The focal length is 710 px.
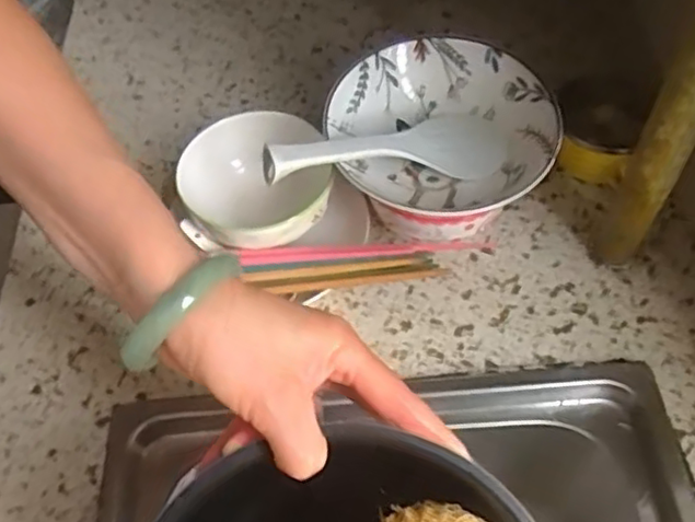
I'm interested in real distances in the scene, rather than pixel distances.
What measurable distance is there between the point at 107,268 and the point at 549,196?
0.426 meters

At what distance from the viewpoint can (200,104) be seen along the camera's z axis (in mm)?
706

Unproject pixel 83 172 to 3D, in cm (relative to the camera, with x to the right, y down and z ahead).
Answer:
(-11.3, -3.8, 30.5)

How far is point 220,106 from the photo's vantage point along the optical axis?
0.704 metres

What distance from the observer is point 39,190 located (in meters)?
0.319

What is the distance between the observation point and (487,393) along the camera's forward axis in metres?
0.516

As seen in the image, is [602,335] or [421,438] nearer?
[421,438]

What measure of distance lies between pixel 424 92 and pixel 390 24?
0.207 meters

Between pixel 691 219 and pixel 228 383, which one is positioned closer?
pixel 228 383

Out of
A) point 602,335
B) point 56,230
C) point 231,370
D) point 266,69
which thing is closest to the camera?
point 231,370

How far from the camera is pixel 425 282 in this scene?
1.888 feet

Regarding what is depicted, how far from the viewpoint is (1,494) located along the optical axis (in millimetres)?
496

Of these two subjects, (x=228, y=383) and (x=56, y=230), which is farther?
(x=56, y=230)

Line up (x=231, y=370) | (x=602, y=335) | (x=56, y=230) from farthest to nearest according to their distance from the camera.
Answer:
(x=602, y=335)
(x=56, y=230)
(x=231, y=370)

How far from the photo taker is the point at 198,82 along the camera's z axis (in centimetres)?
72.3

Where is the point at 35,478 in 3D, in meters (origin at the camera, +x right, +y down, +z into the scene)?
(-0.222, 0.155, 0.502)

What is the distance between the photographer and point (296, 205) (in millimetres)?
572

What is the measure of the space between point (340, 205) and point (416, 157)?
0.270 feet

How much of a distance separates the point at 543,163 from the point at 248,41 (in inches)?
15.26

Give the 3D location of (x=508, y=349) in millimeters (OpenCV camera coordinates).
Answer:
(123, 68, 539)

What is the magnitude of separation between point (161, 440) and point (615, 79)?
0.493m

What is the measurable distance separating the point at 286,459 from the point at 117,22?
0.655 metres

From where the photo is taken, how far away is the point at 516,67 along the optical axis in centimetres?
55.8
